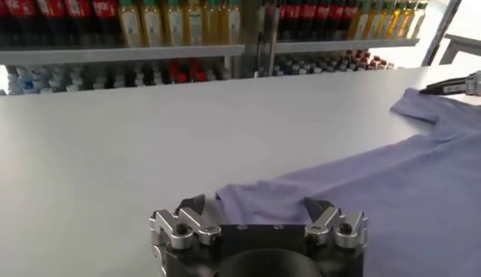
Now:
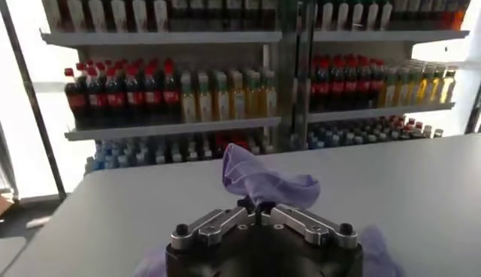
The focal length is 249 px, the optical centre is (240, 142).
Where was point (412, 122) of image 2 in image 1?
[377, 58]
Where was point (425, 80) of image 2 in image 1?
[397, 11]
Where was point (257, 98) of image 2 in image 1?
[217, 19]
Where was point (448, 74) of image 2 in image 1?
[419, 6]
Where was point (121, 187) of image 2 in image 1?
[20, 122]
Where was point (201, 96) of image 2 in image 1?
[145, 12]
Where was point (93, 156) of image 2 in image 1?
[7, 89]
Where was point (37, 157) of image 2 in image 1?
out of view
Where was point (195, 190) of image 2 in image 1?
[135, 124]
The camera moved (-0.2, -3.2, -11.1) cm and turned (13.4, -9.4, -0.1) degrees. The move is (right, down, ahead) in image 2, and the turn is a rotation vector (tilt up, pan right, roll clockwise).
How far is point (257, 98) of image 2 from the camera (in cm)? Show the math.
Match in image 1: (217, 19)
Lens distortion: small
With the camera's turn undone = (217, 19) rotated by (-13.4, 9.4, 0.1) degrees = (258, 85)
Disparity in y = 85 - 98 = -13 px
Pixels from centre = 85 - 142 = -57 px
Depth = (focal length * move down - pixels from centre * move ahead) / disparity = (249 * (-3.2) - (-57) * (-11.1)) / (-13) = (-796.8 - 632.7) / (-13) = -1429.5 / (-13) = 110.0 cm
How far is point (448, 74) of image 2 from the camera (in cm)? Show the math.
Match in image 1: (419, 6)
Lens distortion: small
With the camera's turn undone = (419, 6) rotated by (-13.4, 9.4, 0.1) degrees = (467, 62)
Disparity in x = 467 - 448 = 19 px
Pixels from centre = 467 - 240 = 227 px
Depth = (focal length * move right - pixels from centre * move ahead) / disparity = (249 * (-0.2) - 227 * (-11.1)) / 19 = (-49.8 - (-2519.7)) / 19 = 2469.9 / 19 = 130.0 cm
